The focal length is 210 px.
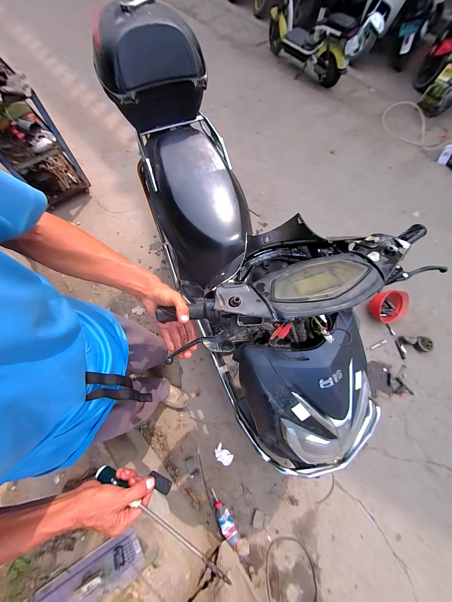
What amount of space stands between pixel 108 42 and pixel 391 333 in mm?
1961

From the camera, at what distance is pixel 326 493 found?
1.10 m

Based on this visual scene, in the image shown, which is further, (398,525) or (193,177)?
(398,525)

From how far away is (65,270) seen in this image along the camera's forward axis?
392 mm

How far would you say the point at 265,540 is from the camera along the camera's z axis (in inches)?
41.43

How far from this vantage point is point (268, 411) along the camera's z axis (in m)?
0.56

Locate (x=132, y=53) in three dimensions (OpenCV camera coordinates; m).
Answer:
(-0.312, -0.824, 0.705)

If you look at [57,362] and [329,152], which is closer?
[57,362]

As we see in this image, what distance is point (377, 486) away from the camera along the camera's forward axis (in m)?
1.10

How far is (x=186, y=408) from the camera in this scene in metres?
1.25

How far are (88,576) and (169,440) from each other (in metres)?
0.57

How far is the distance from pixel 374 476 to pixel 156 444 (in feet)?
3.88

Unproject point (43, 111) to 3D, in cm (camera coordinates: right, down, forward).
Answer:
(-106.3, -110.4, 123.4)

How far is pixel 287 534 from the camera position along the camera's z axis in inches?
40.55

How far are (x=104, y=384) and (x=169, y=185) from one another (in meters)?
0.77

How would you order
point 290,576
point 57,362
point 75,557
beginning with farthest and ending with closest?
point 290,576, point 75,557, point 57,362

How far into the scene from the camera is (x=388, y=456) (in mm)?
1159

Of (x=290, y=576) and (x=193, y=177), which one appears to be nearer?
(x=193, y=177)

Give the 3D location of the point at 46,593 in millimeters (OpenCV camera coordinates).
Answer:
(-532, 871, 630)

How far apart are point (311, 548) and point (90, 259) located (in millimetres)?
1570

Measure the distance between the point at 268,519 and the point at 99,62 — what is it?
6.764 ft

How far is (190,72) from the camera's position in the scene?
2.610ft

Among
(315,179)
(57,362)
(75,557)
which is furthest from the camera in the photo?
(315,179)
